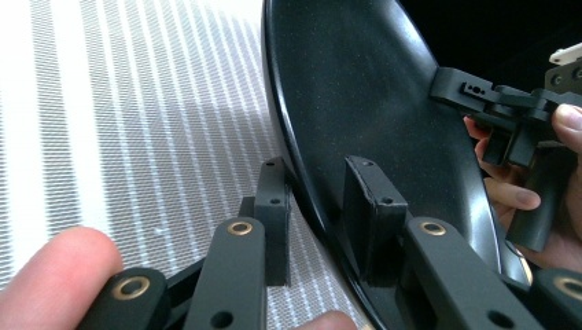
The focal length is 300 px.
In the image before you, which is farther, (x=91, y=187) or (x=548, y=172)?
(x=548, y=172)

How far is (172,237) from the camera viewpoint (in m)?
0.16

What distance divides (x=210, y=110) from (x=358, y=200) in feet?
0.49

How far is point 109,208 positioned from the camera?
142 millimetres

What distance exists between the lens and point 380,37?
202 mm

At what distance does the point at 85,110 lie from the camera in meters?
0.15

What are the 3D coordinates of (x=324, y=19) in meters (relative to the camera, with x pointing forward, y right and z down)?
(0.165, 0.019, -0.081)

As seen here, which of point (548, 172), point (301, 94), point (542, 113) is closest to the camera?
point (301, 94)

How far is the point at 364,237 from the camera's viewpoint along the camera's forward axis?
80mm

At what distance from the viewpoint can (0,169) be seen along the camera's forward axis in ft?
0.40

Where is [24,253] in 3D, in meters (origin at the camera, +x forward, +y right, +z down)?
(0.117, -0.105, 0.035)

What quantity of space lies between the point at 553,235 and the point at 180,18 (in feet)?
1.08

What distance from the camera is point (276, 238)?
78mm

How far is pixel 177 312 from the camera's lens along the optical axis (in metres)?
0.06

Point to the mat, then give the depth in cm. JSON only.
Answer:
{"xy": [139, 116], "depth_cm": 17.0}

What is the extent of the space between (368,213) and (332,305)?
0.16 m

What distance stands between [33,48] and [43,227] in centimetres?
9.1

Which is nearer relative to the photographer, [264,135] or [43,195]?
[43,195]
